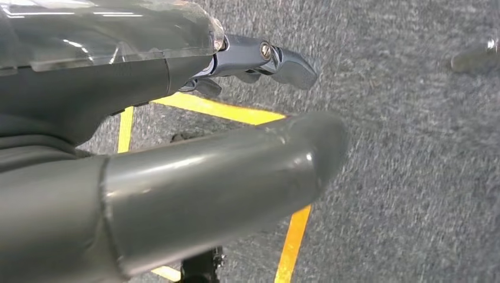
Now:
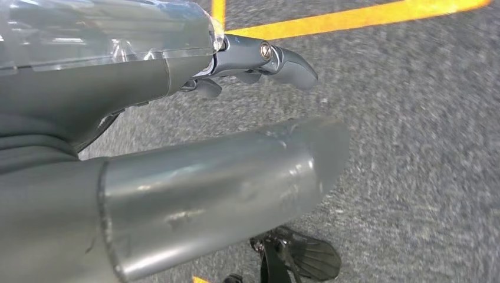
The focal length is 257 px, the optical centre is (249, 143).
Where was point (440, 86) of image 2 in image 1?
out of view
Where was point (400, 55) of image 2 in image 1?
out of view
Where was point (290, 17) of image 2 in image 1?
out of view
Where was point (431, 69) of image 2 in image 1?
out of view
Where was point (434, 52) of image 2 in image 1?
out of view
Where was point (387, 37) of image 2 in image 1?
out of view
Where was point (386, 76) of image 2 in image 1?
out of view
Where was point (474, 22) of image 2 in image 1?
out of view
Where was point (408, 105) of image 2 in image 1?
out of view
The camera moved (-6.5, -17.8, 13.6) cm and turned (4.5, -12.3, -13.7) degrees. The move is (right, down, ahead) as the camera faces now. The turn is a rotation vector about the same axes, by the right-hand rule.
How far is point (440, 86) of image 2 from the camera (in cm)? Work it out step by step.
In image 1: out of view, so can't triangulate
Depth ≈ 27.7 cm
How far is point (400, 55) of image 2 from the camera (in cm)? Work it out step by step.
In image 1: out of view, so can't triangulate
Depth ≈ 29.7 cm
